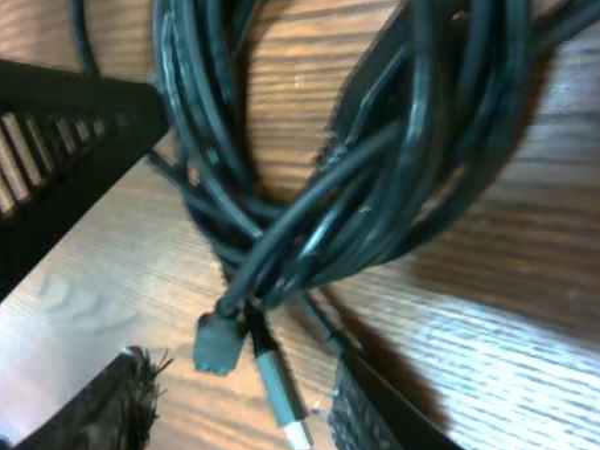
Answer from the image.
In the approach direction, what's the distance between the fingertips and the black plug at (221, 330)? 29 millimetres
